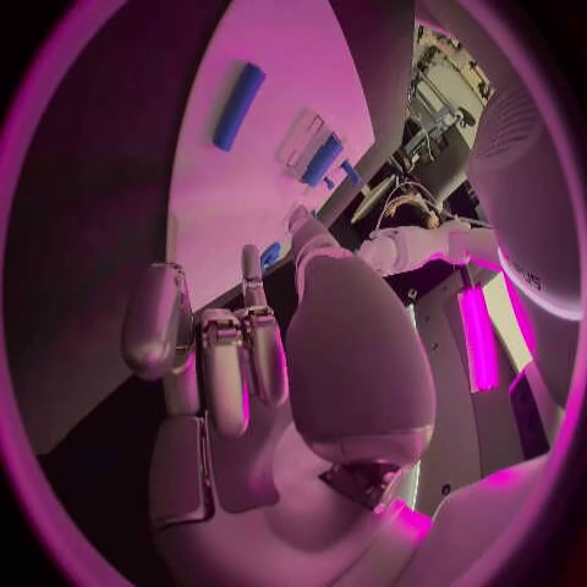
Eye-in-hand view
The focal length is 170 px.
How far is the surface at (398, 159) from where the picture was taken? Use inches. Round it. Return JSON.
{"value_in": 22}

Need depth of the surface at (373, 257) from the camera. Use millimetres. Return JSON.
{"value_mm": 392}

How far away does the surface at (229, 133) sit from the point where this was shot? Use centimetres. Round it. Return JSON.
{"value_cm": 8}

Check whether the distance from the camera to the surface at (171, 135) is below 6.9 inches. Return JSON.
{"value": true}

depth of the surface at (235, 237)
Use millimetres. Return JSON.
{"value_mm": 228}

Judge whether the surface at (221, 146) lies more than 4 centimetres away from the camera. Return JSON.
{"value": true}

